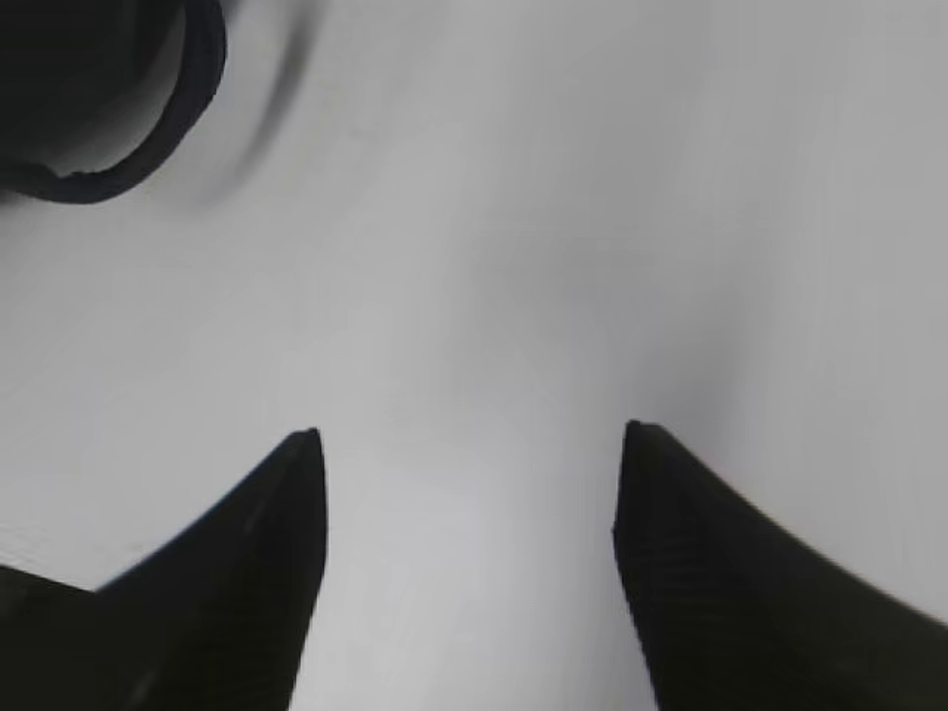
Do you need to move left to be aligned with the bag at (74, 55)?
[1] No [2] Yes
2
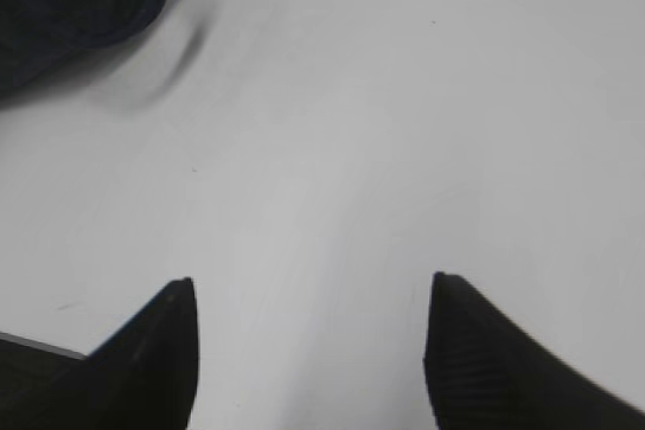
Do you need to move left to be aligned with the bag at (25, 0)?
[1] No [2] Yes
2
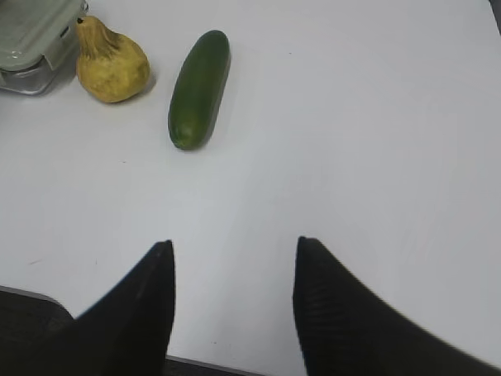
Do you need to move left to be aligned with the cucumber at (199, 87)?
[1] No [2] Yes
2
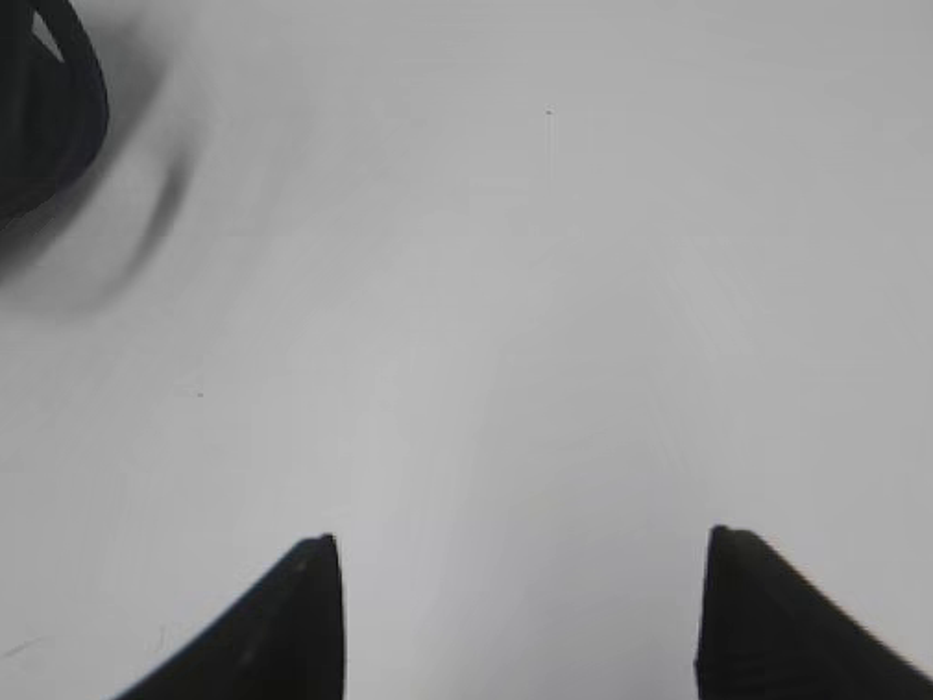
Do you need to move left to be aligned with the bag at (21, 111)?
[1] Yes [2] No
1
